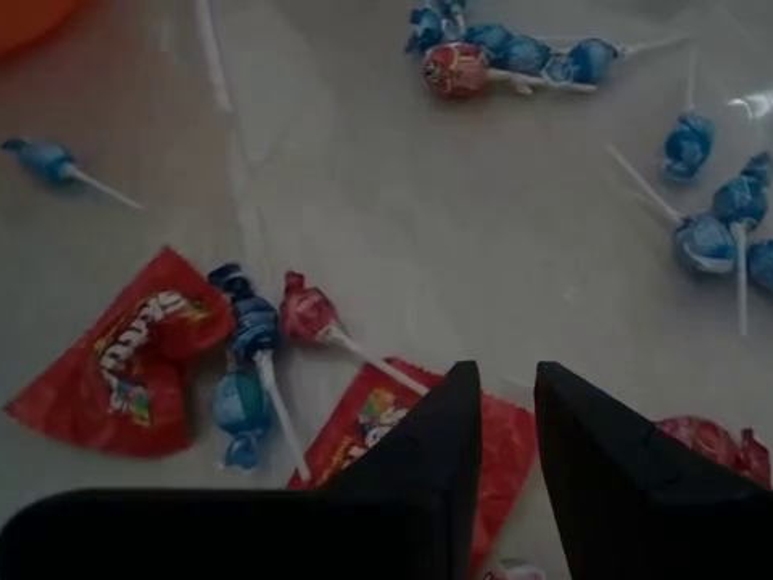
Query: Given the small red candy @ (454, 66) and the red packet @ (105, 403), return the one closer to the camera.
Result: the red packet
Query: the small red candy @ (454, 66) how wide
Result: 0.032 m
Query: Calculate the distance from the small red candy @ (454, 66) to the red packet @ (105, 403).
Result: 0.207 m
